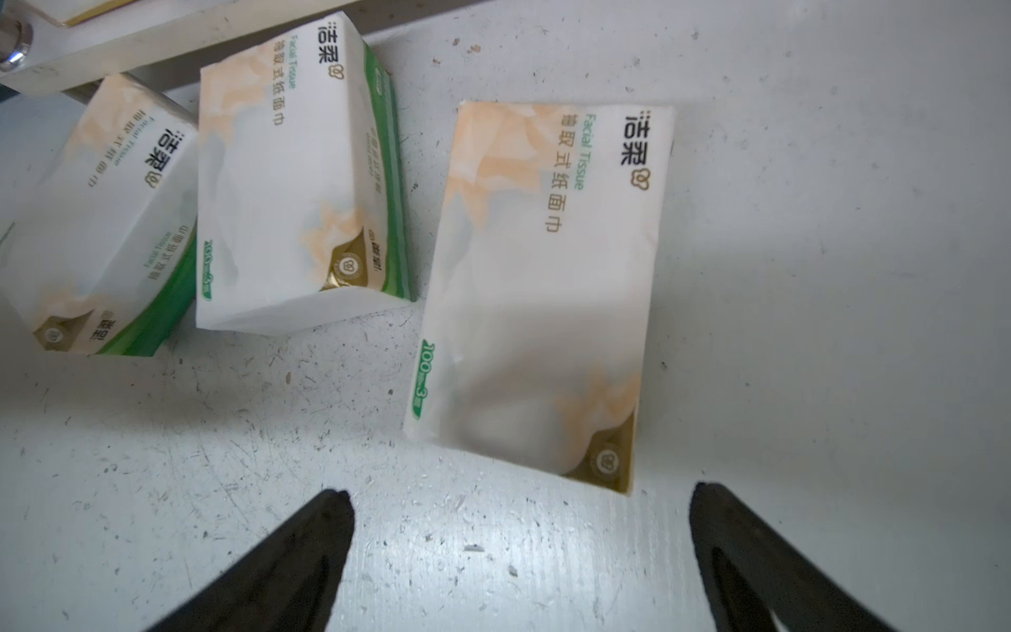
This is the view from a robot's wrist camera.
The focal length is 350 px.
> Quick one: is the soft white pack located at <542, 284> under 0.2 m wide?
Yes.
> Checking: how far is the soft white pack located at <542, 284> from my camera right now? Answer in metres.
Around 0.14 m.
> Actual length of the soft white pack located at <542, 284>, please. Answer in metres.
Around 0.13 m.
